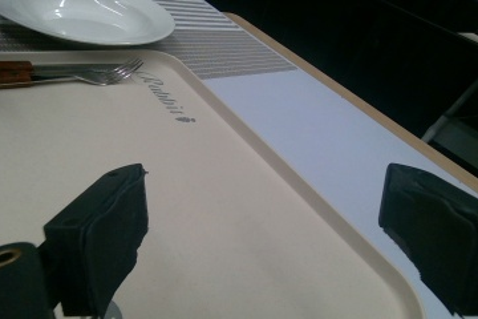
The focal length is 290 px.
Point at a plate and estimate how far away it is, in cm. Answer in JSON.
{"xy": [105, 23], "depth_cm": 38.8}
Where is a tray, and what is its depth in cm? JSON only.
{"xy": [254, 254], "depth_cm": 19.9}
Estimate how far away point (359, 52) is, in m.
1.446
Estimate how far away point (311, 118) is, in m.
0.373
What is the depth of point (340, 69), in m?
1.535
